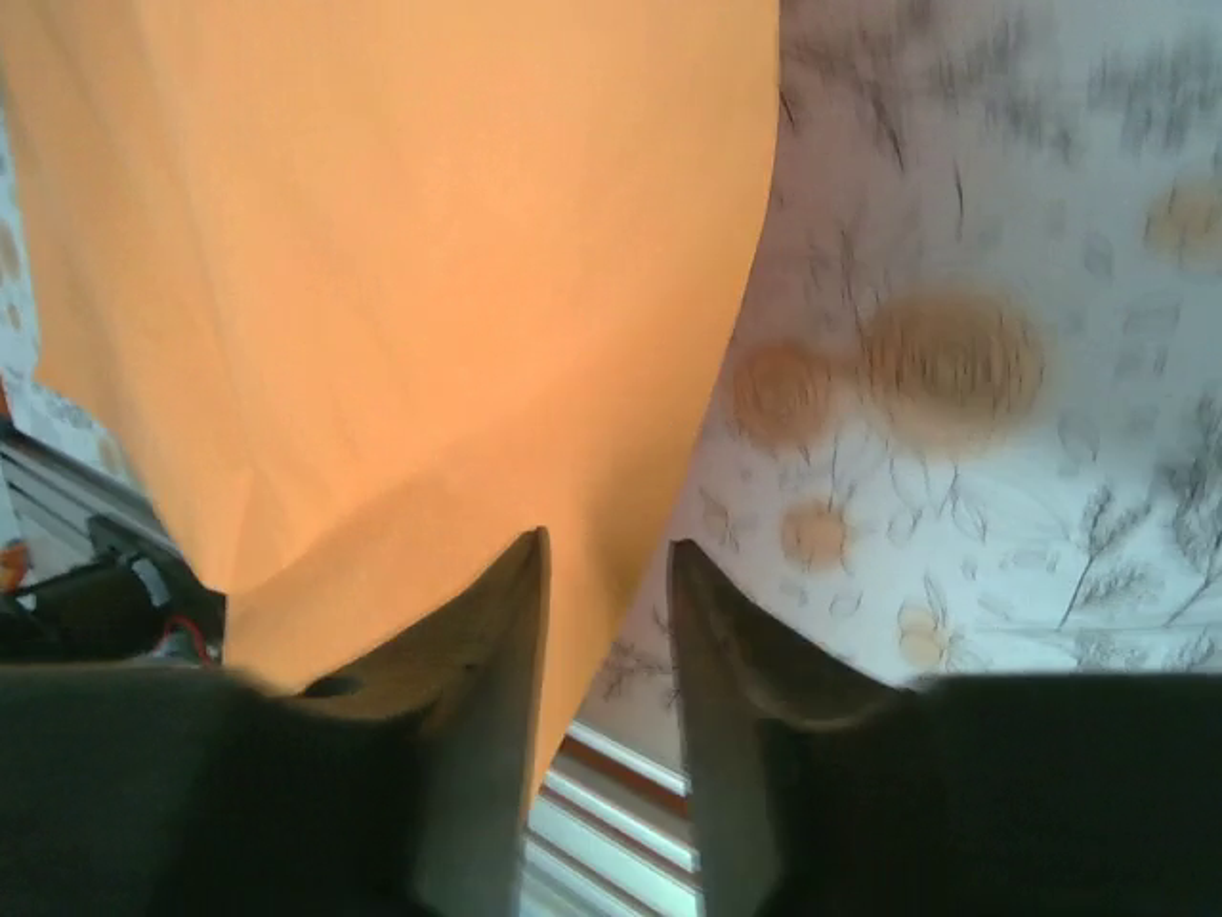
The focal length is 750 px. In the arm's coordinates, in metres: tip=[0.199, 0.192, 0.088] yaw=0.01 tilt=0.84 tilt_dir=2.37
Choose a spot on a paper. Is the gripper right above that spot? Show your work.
Paper: at (388, 268)
Where the gripper would land: (772, 463)
Gap right in the image ≈ -0.119 m
Gap up in the image ≈ 0.047 m
Image right, in the arm's axes = (cos(yaw), sin(yaw)) = (cos(0.01), sin(0.01)) = (1.000, 0.010)
Image up, in the arm's axes = (-sin(yaw), cos(yaw)) = (-0.010, 1.000)
Move = gap right × image right + gap up × image up = -0.119 × (1.000, 0.010) + 0.047 × (-0.010, 1.000) = (-0.119, 0.046) m
Target = tip + move = (0.199, 0.192) + (-0.119, 0.046) = (0.080, 0.238) m
Length of the move = √((-0.119)² + 0.046²) = 0.128 m
Lined up (within 0.02 m)? 0.128 ≥ 0.02, so no
